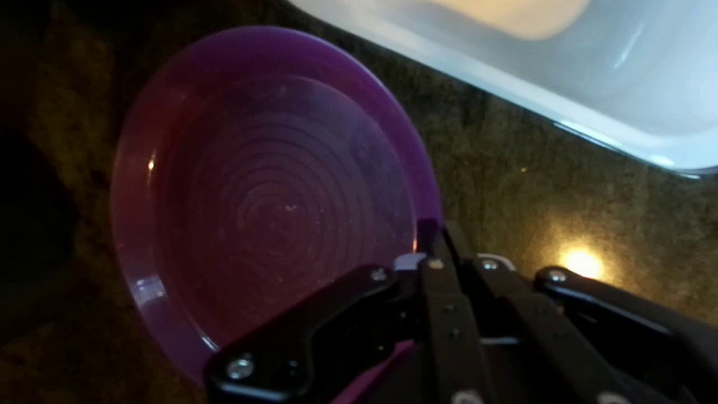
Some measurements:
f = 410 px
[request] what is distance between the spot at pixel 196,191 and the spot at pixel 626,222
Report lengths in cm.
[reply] 27.4 centimeters
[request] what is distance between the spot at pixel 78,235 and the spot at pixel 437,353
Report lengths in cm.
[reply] 34.6 centimeters
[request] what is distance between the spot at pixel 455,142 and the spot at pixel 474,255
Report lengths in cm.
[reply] 16.2 centimeters
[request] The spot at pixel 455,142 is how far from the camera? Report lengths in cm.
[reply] 28.5 centimeters
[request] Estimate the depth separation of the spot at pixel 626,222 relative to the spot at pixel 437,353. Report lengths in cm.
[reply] 19.8 centimeters
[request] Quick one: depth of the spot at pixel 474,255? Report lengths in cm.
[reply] 13.7 centimeters
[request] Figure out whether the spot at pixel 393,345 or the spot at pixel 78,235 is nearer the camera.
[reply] the spot at pixel 393,345
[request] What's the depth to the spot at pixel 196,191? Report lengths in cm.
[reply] 21.2 centimeters
